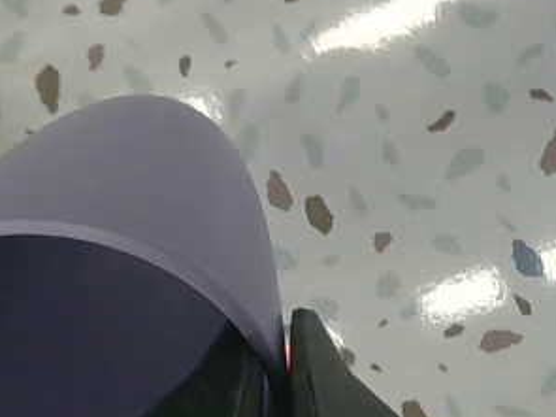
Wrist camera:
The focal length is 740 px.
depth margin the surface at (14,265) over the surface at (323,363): 5.7cm
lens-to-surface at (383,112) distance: 35.4cm
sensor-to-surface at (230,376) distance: 10.3cm
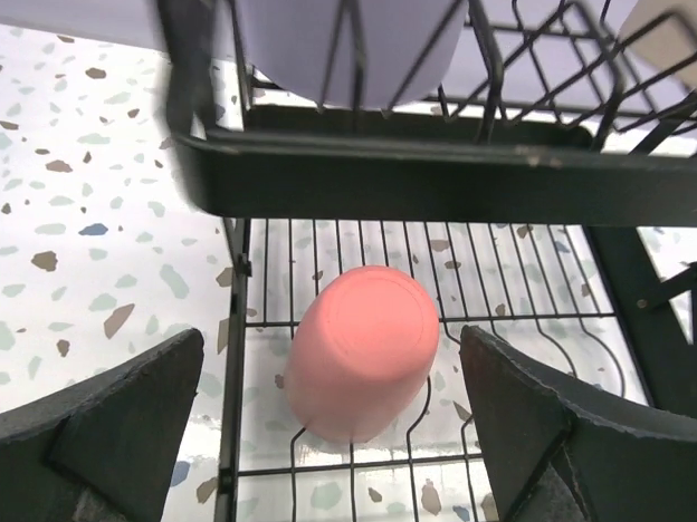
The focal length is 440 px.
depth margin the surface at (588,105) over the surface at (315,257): 12.9cm
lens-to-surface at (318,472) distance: 26.9cm
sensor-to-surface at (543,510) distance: 8.6cm
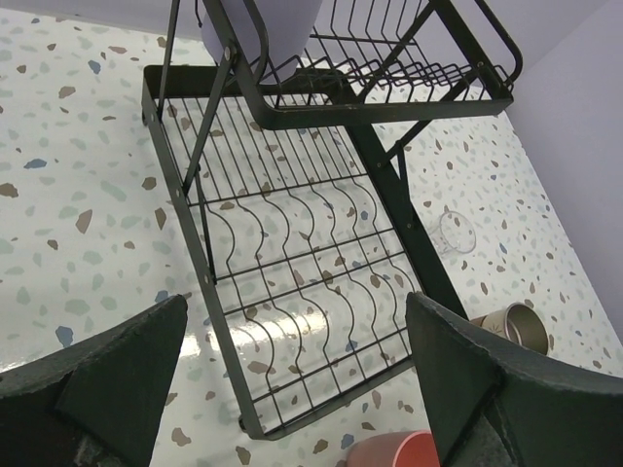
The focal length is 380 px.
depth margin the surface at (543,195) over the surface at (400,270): 24.1cm
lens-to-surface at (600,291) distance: 74.6cm
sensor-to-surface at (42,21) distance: 45.7cm
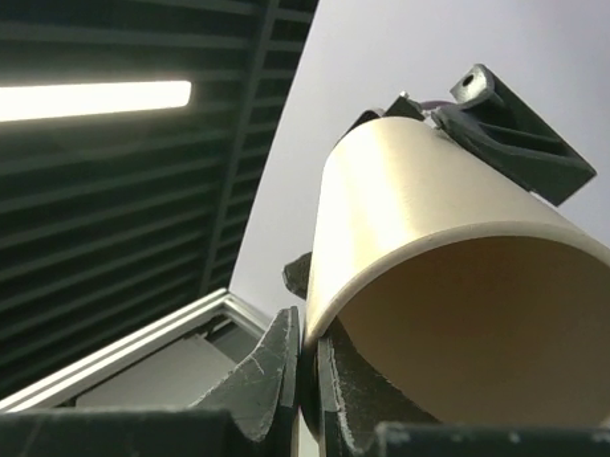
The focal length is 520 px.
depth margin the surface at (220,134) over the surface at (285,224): 163.4cm
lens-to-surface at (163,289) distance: 275.2cm
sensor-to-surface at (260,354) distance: 10.5cm
